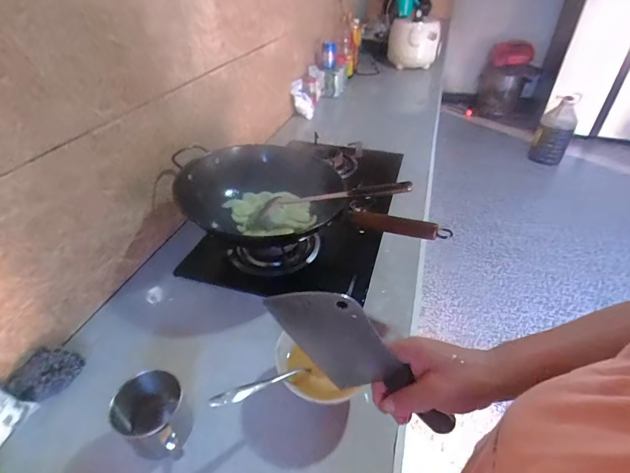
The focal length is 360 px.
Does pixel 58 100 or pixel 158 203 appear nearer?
pixel 58 100

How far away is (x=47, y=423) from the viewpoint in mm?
533

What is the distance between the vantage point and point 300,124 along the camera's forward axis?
1.553 meters

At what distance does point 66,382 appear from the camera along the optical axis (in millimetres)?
565

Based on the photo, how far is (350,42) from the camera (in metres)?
2.128

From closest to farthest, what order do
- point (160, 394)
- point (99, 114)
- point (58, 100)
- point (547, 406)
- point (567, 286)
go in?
1. point (547, 406)
2. point (160, 394)
3. point (58, 100)
4. point (99, 114)
5. point (567, 286)

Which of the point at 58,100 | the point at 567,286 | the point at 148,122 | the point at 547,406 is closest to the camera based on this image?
the point at 547,406

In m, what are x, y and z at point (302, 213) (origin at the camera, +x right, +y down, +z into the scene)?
(-0.028, -0.054, 0.813)

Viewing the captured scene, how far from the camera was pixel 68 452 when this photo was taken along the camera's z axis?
530mm

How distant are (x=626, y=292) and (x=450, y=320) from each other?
35.64 inches

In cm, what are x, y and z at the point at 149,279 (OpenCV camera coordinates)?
(-35.6, 9.2, 76.6)

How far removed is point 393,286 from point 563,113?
92.85 inches

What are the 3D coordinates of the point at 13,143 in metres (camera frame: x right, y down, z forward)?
(-0.429, -0.133, 0.506)

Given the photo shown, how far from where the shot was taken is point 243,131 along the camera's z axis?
119.1 cm

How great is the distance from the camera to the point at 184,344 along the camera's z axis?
0.647 metres

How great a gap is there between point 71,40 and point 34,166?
0.214 metres

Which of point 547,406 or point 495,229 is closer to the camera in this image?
point 547,406

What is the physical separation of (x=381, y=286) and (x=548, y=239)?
1.827m

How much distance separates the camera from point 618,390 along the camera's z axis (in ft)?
0.661

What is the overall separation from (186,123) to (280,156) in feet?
0.951

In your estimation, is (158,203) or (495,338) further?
(495,338)

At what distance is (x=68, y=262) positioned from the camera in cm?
61.9

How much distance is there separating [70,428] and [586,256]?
7.547 ft
